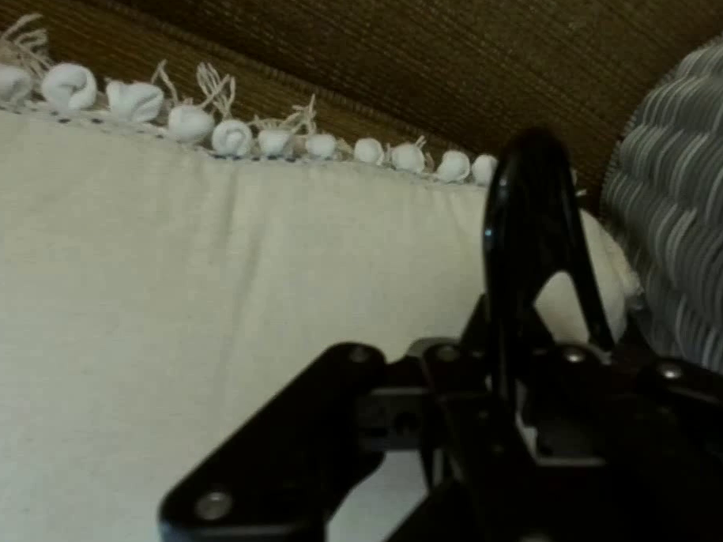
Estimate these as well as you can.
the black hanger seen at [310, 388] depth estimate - black hanger not found
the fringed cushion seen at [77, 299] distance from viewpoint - 17 cm
